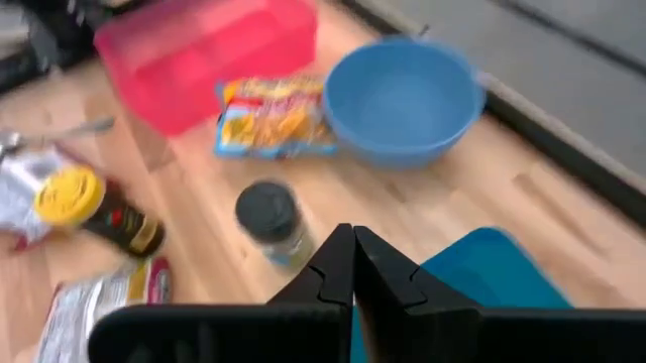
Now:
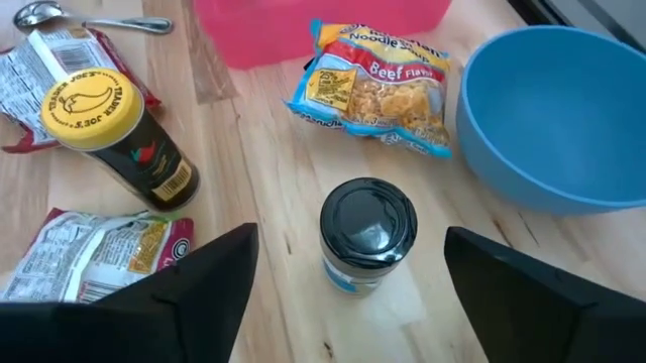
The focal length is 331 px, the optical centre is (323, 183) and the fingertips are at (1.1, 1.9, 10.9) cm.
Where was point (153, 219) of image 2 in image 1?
[136, 264]
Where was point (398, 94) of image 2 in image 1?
[287, 119]
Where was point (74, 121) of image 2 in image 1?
[60, 208]
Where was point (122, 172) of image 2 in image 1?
[103, 235]
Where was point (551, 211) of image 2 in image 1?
[419, 164]
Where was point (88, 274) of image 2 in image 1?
[98, 314]
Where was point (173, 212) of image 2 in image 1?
[149, 255]
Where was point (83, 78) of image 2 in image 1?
[57, 178]
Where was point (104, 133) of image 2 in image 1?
[83, 209]
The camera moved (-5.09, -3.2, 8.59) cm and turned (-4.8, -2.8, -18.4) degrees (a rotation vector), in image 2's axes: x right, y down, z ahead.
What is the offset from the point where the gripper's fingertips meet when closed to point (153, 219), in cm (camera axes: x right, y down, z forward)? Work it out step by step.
Same point in image 1: (136, 264)
Lens distortion: small
Corrected for the turn = (136, 264) rotated by (4.8, 2.8, 18.4) degrees = (147, 176)
Disparity in y = 176 − 219 = -43 px
Pixels from centre = 176 − 183 = -7 px
Depth = (focal length × move down − pixels from centre × move ahead) / disparity = (331 × (-3.2) − (-7) × 8.59) / (-43) = (-1059.2 − (-60.13)) / (-43) = -999.07 / (-43) = 23.2 cm
Right of the camera = (x − centre x) × depth / focal length = (153 − 323) × 23.2 / 331 = -11.9 cm
Down from the camera = (y − centre y) × depth / focal length = (219 − 183) × 23.2 / 331 = 2.5 cm
From the fingertips = (right, down, depth) − fingertips = (-11.9, 2.5, 23.2) − (1.1, 1.9, 10.9) = (-13.0, 0.6, 12.3) cm
Would closing now pinch that exact spot? no
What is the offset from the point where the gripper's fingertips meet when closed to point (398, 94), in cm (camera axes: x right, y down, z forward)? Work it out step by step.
Same point in image 1: (287, 119)
Lens distortion: small
Corrected for the turn = (287, 119) rotated by (4.8, 2.8, 18.4) degrees = (329, 85)
Disparity in x = 329 − 398 = -69 px
Pixels from centre = 329 − 323 = 6 px
Depth = (focal length × move right − pixels from centre × move ahead) / disparity = (331 × (-5.09) − 6 × 8.59) / (-69) = (-1684.79 − 51.54) / (-69) = -1736.33 / (-69) = 25.2 cm
Right of the camera = (x − centre x) × depth / focal length = (398 − 323) × 25.2 / 331 = 5.7 cm
Down from the camera = (y − centre y) × depth / focal length = (94 − 183) × 25.2 / 331 = -6.8 cm
From the fingertips = (right, down, depth) − fingertips = (5.7, -6.8, 25.2) − (1.1, 1.9, 10.9) = (4.6, -8.7, 14.3) cm
Would closing now pinch that exact spot? no
